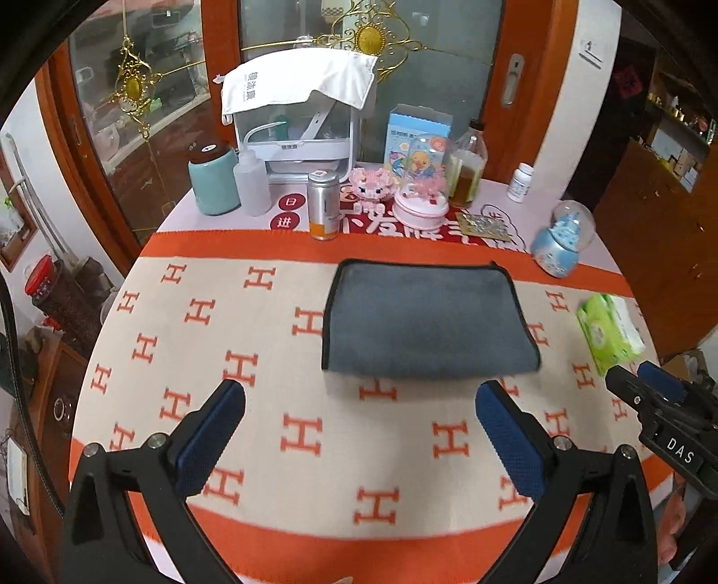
(1) If the image is split into two equal columns numbered 0 and 1 from the right, which holds the teal jar at (213,180), column 1 or column 0?
Solution: Column 1
(2) If the camera were pointing due north, would the teal jar at (213,180) be west or east of the silver can at (323,205)?
Solution: West
(3) Set down on a tray, which would leave more free space on it, the grey towel at (426,321) or the silver can at (323,205)?
Solution: The silver can
